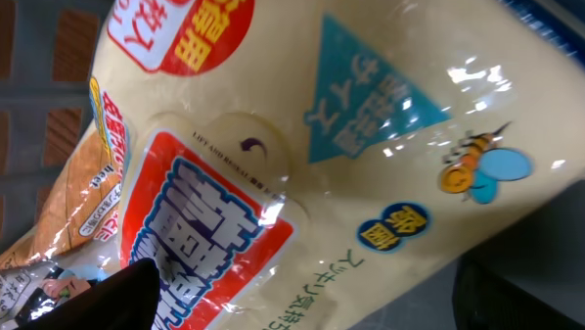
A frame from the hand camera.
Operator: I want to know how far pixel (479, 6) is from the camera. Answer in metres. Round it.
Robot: 0.06 m
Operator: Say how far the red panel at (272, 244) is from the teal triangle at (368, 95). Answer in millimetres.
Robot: 46 mm
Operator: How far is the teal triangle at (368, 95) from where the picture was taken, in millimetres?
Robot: 67 mm
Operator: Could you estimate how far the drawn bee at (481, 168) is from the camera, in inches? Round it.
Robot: 3 in
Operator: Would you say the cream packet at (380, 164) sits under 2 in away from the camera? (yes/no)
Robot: no
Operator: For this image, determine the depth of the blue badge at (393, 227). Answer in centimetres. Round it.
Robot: 8 cm
